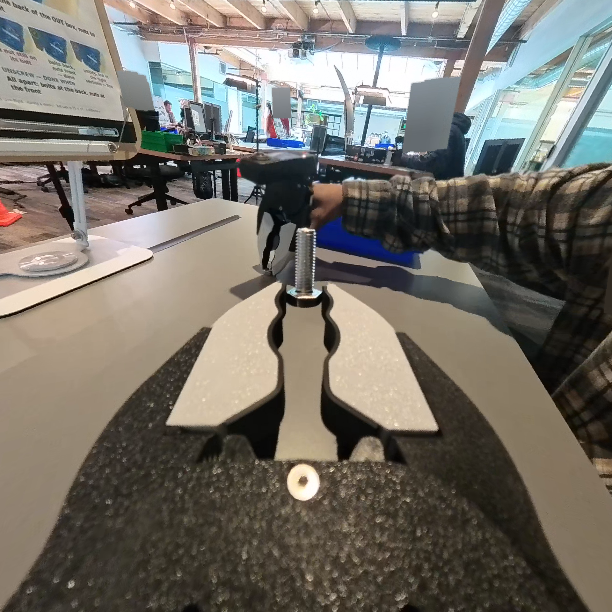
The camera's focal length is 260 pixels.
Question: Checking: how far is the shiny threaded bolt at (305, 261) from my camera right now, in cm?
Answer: ~12.4 centimeters.

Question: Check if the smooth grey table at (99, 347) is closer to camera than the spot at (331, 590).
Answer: No.

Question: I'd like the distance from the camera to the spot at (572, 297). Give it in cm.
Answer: ~32.9 centimeters.

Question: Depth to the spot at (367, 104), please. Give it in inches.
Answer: ~95.0 inches.

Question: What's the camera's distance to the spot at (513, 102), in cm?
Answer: ~469.2 centimeters.

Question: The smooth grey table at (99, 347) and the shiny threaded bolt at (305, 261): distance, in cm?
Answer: ~25.2 centimeters.

